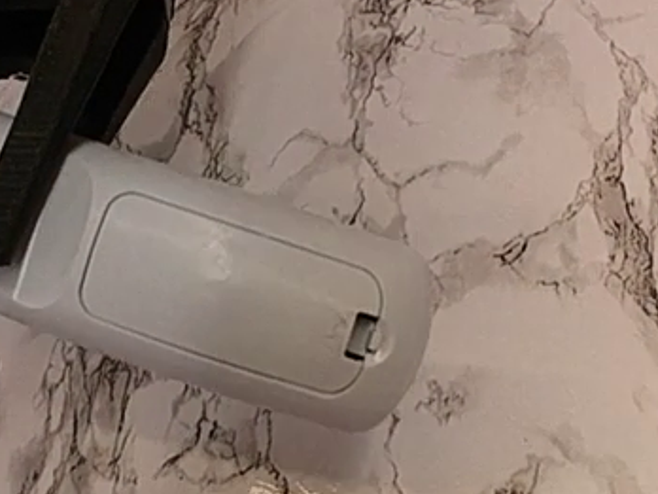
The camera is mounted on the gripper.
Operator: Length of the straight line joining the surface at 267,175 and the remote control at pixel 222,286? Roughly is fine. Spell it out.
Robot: seventeen centimetres
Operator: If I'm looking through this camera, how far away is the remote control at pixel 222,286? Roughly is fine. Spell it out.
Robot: thirteen centimetres
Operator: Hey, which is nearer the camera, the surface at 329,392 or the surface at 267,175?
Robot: the surface at 329,392
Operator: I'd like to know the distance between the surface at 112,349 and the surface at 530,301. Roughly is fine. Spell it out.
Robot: fourteen centimetres
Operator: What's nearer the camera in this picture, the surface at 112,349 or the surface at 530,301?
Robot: the surface at 112,349
